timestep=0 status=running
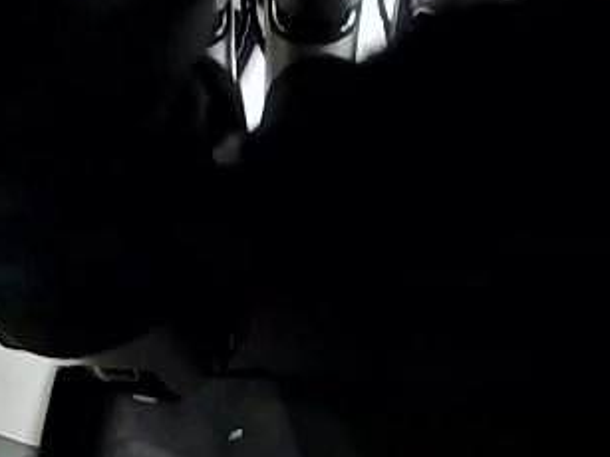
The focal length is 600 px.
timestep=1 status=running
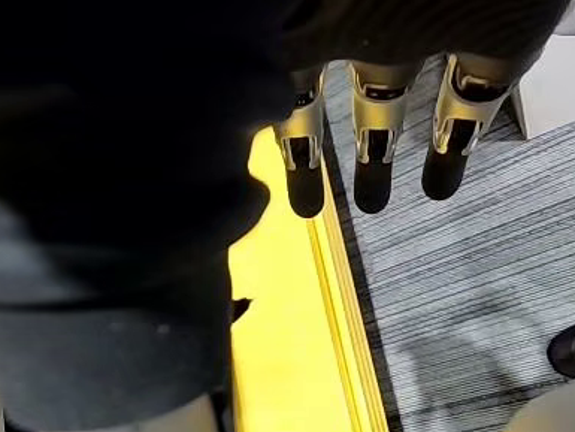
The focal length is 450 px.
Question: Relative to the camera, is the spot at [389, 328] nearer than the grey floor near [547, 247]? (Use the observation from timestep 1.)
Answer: No.

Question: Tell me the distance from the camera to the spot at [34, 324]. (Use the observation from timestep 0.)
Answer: 6.9 cm.

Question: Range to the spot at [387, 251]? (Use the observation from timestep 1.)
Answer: 65.8 cm.

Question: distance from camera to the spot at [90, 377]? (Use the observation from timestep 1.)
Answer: 6.3 cm.

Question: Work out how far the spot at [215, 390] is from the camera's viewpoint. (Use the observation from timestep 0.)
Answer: 7.5 cm.

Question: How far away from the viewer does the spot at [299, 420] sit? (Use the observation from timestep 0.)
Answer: 7.0 cm.

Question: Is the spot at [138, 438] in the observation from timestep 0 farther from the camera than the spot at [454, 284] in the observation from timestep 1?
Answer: No.

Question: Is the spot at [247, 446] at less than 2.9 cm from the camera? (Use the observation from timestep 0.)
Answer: No.

